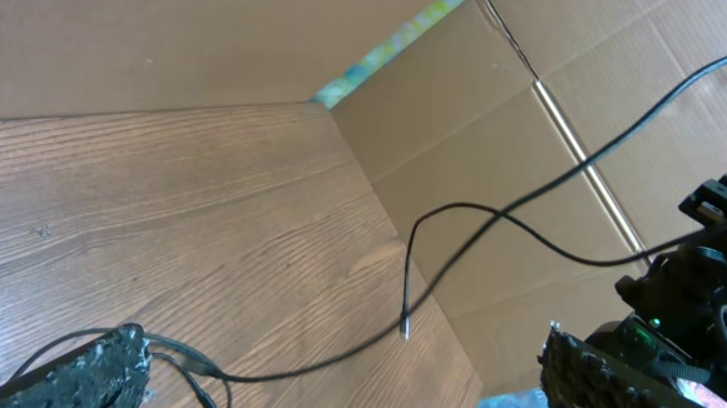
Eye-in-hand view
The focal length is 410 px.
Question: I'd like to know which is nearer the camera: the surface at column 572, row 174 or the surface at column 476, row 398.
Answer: The surface at column 572, row 174.

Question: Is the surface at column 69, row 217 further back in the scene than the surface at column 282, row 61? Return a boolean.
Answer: False

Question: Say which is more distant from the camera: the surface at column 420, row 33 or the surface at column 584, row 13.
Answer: The surface at column 420, row 33.

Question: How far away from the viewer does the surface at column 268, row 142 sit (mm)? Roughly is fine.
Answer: 781 mm.

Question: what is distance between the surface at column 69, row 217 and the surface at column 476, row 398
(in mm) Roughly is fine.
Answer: 891 mm.

